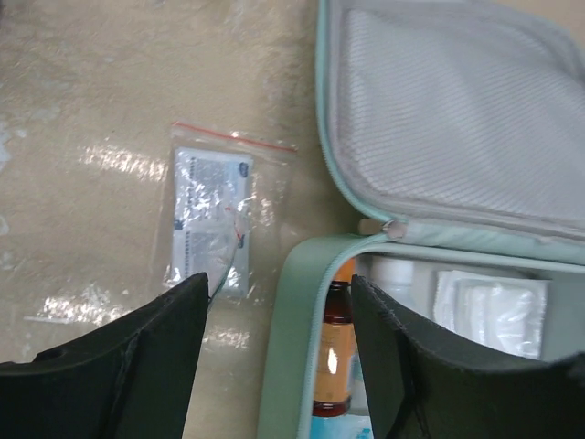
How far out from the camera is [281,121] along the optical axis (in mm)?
263

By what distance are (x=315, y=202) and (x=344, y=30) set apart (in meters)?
0.118

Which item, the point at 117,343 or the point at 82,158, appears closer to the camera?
the point at 117,343

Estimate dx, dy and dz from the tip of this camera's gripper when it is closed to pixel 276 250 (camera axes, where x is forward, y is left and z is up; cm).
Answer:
(11.1, 0.8, 0.4)

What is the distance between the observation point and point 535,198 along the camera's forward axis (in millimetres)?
229

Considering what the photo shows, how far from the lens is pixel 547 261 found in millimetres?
231

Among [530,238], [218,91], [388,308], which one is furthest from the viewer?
[218,91]

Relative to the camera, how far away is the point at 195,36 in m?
0.247

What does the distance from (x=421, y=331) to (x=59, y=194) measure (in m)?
0.230

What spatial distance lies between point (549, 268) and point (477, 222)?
0.228ft

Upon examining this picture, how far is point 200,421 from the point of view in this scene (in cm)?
24.4

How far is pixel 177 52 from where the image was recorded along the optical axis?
24.3 centimetres

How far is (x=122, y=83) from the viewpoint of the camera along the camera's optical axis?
9.18 inches

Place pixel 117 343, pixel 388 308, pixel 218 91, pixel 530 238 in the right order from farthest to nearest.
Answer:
pixel 218 91 → pixel 530 238 → pixel 388 308 → pixel 117 343

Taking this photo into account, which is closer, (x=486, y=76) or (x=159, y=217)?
(x=159, y=217)

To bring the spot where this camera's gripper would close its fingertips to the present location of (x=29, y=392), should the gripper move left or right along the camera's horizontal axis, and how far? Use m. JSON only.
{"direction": "left", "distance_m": 0.029}

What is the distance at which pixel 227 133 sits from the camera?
0.251 m

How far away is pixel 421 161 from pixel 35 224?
239mm

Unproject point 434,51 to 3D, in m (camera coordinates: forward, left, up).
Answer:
(0.255, -0.098, 0.123)

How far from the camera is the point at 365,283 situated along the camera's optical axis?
126 mm

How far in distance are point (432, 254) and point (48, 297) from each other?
23.5 centimetres

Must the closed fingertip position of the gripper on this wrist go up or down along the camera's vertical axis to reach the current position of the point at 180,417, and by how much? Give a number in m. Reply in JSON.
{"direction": "down", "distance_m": 0.037}

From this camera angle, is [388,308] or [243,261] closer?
[388,308]

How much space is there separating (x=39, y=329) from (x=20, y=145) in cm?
11.4

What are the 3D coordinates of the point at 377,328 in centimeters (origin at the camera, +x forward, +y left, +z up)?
(10.1, -2.3, -3.0)

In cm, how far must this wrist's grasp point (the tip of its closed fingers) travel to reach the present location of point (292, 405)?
8.8

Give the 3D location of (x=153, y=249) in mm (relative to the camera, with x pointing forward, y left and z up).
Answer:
(236, 97, -18)
